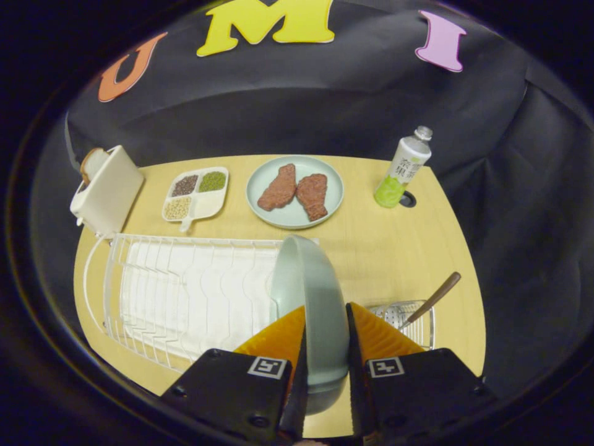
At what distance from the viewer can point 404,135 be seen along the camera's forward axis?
0.539 m

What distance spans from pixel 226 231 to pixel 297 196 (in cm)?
16.9

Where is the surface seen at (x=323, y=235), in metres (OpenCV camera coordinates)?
(0.050, 0.026, 0.379)

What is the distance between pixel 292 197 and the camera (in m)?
0.422

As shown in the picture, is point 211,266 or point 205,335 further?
point 211,266

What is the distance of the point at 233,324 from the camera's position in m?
0.279

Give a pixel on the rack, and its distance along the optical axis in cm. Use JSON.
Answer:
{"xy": [190, 290], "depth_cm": 31.0}

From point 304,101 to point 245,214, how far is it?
0.393 meters

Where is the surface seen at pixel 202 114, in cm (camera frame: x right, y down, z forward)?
(-30.5, -37.1, 46.3)

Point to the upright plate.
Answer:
(306, 290)

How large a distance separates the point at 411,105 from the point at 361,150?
0.851ft

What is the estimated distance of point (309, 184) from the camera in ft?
1.426

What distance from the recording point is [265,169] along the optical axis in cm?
46.3

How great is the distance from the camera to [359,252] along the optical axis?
0.356 m

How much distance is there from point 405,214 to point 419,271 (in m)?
0.155

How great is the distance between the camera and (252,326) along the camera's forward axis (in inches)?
10.94

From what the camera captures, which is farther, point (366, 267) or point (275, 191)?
point (275, 191)

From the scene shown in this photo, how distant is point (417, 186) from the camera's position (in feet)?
1.502

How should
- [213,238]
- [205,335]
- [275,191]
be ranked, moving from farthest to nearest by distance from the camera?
[275,191] > [213,238] > [205,335]
